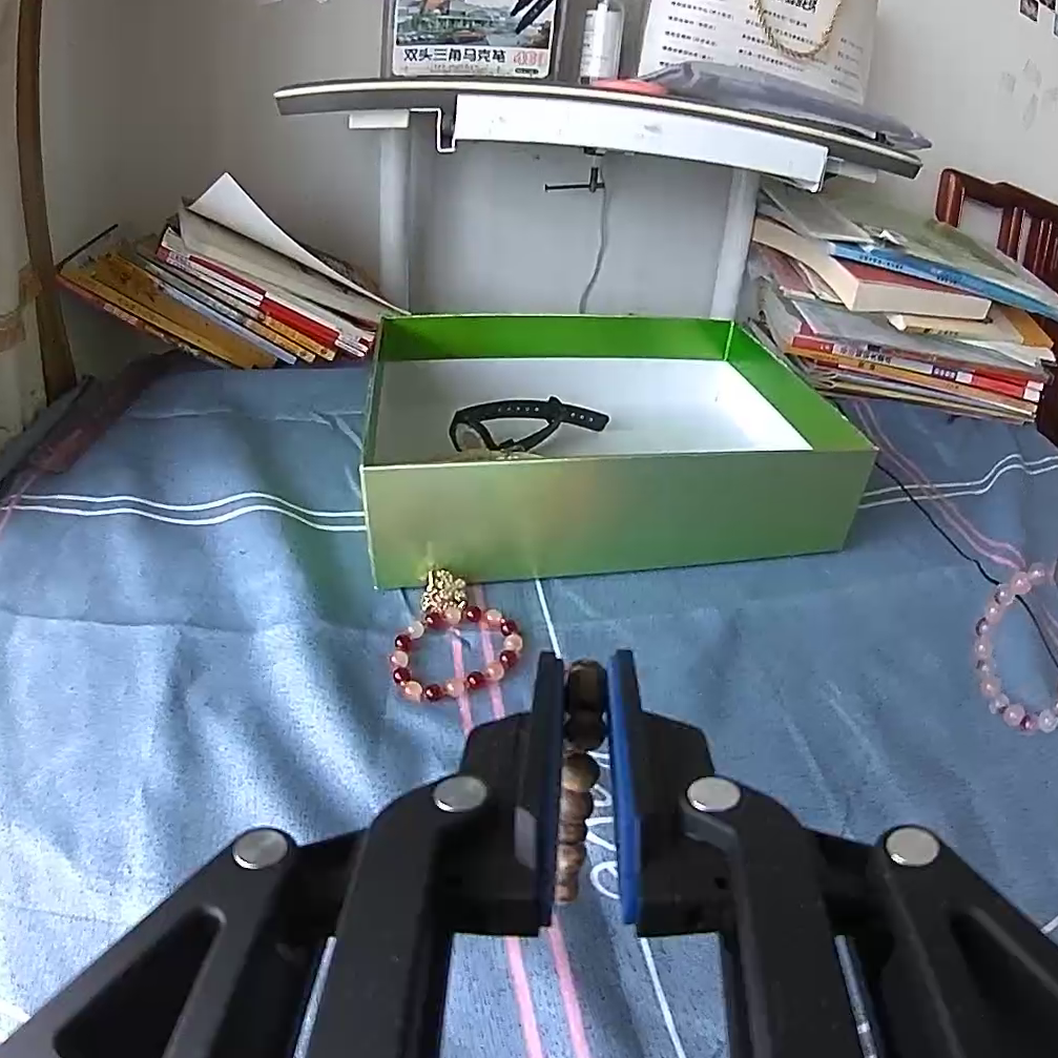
With the gripper opened to 20 centimetres, will the green box seen at 764,471 fit between the fingers? Reply YES or NO. NO.
